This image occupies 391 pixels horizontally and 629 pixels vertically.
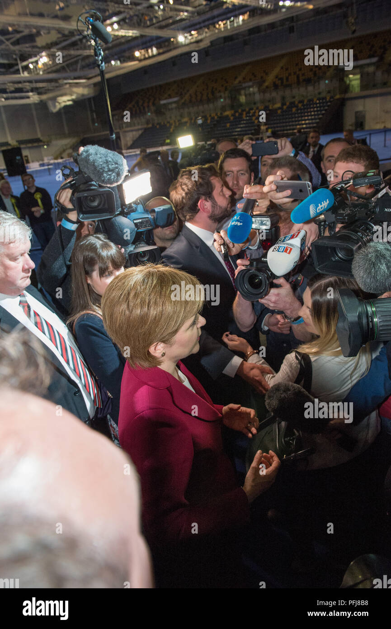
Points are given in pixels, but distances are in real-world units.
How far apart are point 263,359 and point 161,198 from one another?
1.20 metres

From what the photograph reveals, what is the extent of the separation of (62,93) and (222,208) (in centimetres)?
2170

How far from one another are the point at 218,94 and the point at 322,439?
67.0 ft

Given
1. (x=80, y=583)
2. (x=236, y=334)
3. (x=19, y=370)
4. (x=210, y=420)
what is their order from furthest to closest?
(x=236, y=334)
(x=210, y=420)
(x=19, y=370)
(x=80, y=583)

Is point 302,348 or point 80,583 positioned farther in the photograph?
point 302,348

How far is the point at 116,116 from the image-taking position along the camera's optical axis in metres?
21.9

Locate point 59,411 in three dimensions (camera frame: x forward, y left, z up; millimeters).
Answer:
(592, 222, -158)

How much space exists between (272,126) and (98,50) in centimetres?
1535

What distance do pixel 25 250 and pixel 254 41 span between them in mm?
19372

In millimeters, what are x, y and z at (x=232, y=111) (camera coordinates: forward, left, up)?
(17688, -1781, 9884)

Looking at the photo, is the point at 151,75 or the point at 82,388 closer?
the point at 82,388

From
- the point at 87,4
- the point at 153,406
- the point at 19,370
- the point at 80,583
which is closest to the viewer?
the point at 80,583

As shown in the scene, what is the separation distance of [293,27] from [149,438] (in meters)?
18.5

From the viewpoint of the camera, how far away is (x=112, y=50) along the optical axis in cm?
1490

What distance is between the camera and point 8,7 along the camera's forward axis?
8.81 metres

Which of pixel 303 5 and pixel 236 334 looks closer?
pixel 236 334

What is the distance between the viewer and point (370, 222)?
116cm

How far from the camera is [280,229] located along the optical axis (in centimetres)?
169

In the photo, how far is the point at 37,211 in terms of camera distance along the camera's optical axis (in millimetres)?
5309

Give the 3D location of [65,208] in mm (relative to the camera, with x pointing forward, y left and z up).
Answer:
(1680, 601, 488)

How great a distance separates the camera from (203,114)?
18562mm

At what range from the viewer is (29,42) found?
41.2ft

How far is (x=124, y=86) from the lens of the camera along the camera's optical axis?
857 inches
